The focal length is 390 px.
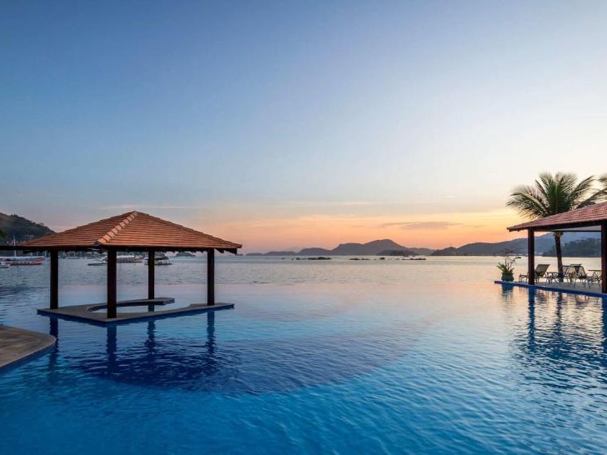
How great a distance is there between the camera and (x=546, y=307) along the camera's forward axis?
16.6m

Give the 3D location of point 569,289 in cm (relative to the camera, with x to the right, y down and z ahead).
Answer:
(1403, 330, 2141)

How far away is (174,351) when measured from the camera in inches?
373

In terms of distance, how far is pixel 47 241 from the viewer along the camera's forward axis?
47.1 ft

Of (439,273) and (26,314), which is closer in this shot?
(26,314)

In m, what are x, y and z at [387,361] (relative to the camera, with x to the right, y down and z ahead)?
(1.82, 2.95, 8.75)

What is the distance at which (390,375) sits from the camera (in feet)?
25.4

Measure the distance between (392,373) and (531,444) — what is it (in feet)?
10.2

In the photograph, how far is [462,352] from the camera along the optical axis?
9395mm

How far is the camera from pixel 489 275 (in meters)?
51.2

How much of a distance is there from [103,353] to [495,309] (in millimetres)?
14334

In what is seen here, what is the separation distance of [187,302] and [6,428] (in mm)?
13769

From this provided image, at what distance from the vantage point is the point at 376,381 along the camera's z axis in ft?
24.2

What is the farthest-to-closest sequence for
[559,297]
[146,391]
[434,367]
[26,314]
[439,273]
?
[439,273], [559,297], [26,314], [434,367], [146,391]

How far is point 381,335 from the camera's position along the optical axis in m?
11.5

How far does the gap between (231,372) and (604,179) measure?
33.2m

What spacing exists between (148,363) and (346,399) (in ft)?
14.6

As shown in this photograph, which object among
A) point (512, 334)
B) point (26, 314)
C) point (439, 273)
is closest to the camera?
point (512, 334)

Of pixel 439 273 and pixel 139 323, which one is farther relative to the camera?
pixel 439 273

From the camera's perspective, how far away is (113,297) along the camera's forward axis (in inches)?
503

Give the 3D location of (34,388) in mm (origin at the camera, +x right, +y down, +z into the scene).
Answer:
(-4611, 2761, 6598)

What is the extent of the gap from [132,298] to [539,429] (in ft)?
63.9
